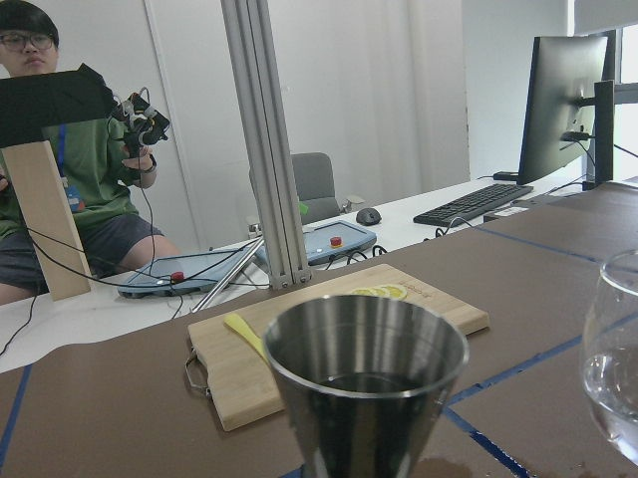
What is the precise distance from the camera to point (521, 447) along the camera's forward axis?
37.7cm

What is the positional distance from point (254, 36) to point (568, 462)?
62.6 cm

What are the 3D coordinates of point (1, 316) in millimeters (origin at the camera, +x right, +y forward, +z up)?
(-799, 1159, -188)

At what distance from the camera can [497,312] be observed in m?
0.59

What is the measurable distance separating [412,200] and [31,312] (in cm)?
120.0

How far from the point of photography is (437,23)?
2448 mm

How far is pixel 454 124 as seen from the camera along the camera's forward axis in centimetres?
253.8

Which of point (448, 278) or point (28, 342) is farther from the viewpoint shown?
point (28, 342)

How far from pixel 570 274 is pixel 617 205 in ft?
1.22

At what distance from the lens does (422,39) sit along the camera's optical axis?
2.56m

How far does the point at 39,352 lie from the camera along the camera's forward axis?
93.1 cm

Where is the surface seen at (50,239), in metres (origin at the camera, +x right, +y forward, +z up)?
(-0.677, 1.164, 0.005)

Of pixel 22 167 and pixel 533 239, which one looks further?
pixel 22 167

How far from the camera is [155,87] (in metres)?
2.42

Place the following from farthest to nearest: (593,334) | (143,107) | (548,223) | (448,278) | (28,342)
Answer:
(143,107) → (28,342) → (548,223) → (448,278) → (593,334)

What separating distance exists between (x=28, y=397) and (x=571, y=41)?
1.25 metres

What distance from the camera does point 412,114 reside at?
2.75m

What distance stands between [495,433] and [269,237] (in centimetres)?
44.4

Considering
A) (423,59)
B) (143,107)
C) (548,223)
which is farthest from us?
(423,59)

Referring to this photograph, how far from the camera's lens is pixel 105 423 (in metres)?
0.49

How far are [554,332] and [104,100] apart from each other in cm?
112.1

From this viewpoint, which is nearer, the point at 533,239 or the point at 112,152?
the point at 533,239

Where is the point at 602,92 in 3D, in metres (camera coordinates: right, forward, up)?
(0.681, 1.111, 0.360)
